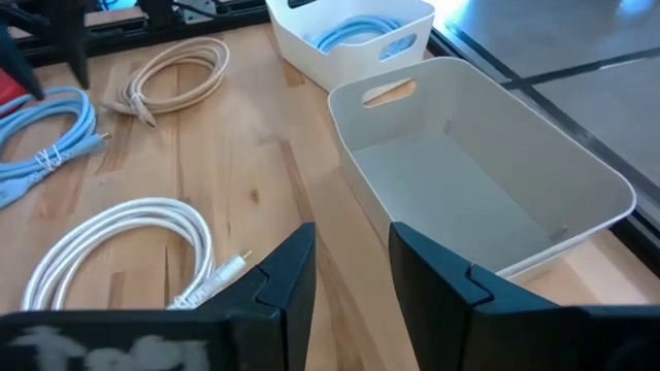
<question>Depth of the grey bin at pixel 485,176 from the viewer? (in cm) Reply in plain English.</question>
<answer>Its depth is about 31.3 cm.</answer>
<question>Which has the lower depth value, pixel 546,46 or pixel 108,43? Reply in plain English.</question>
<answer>Pixel 108,43 sits closer.</answer>
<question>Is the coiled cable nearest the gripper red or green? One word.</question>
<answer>White</answer>
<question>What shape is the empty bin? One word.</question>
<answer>Rectangular</answer>
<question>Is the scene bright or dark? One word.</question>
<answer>Bright</answer>
